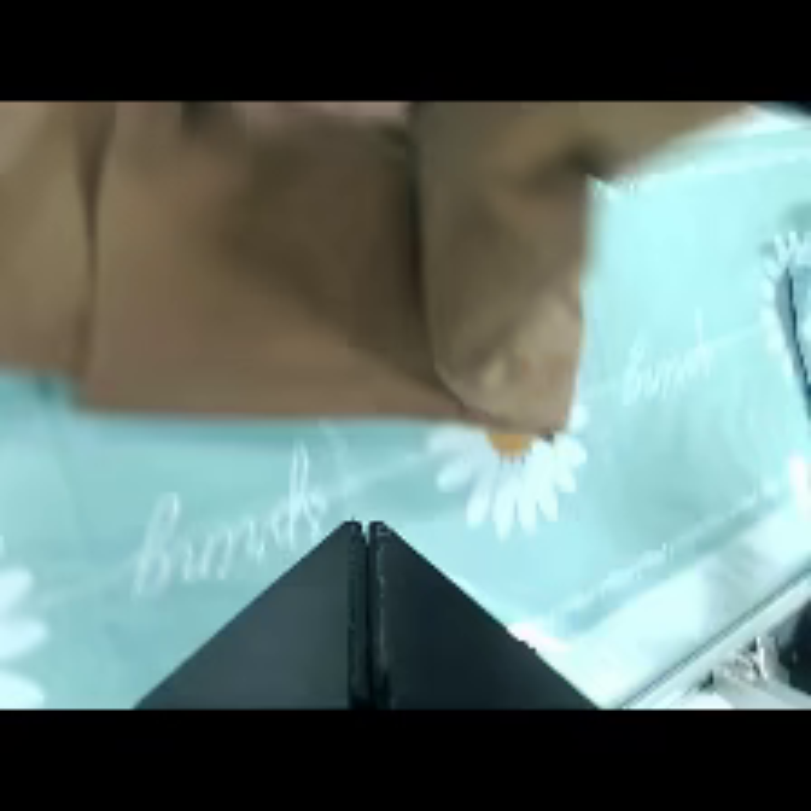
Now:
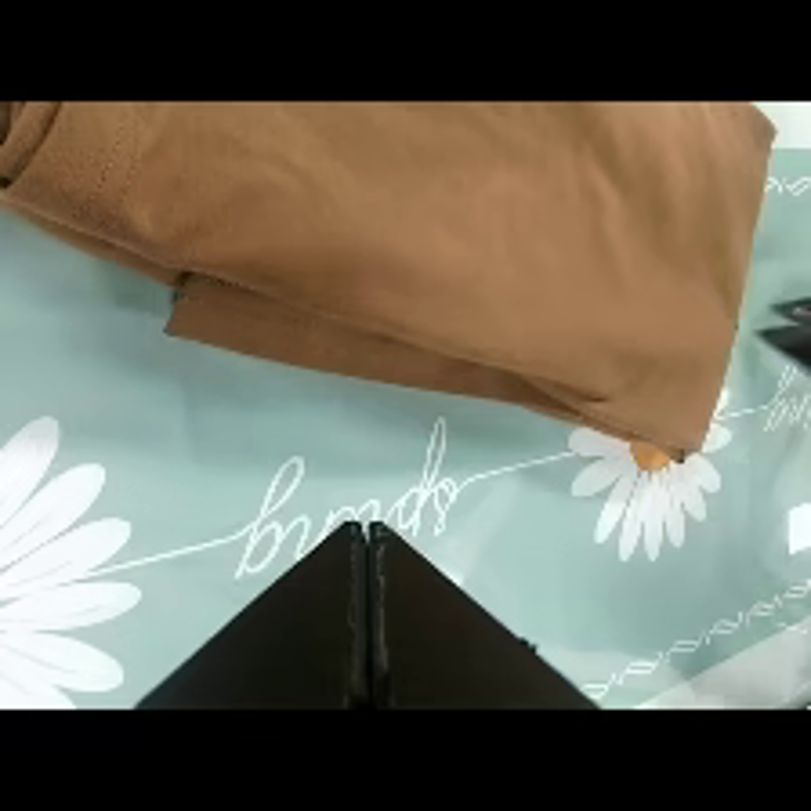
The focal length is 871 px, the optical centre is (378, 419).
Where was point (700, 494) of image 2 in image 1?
[567, 469]
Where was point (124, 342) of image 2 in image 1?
[4, 426]
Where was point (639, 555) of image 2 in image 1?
[515, 531]
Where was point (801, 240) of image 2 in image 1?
[628, 232]
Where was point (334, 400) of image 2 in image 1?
[199, 442]
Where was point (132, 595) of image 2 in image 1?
[44, 628]
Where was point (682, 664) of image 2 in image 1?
[577, 620]
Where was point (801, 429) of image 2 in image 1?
[660, 398]
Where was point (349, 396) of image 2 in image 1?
[211, 437]
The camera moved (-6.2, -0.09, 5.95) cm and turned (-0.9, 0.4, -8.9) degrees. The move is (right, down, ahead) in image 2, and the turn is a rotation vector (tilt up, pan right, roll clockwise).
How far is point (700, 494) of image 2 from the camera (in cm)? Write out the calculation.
Same point in image 1: (567, 469)
Lens distortion: small
With the camera's turn undone = (567, 469) rotated by (0.9, -0.4, 8.9) degrees = (552, 483)
Parallax in x = 552 - 700 = -148 px
Pixels from centre = 552 - 378 = 174 px
Depth = (focal length * move right - pixels from centre * move ahead) / parallax = (871 * (-6.2) - 174 * 5.95) / (-148) = (-5400.2 - 1035.3) / (-148) = -6435.5 / (-148) = 43.5 cm
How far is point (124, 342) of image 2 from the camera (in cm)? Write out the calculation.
Same point in image 1: (4, 426)
Lens distortion: small
With the camera's turn undone = (4, 426) rotated by (0.9, -0.4, 8.9) degrees = (1, 354)
Parallax in x = 1 - 124 = -123 px
Pixels from centre = 1 - 378 = -377 px
Depth = (focal length * move right - pixels from centre * move ahead) / parallax = (871 * (-6.2) - (-377) * 5.95) / (-123) = (-5400.2 - (-2243.15)) / (-123) = -3157.05 / (-123) = 25.7 cm
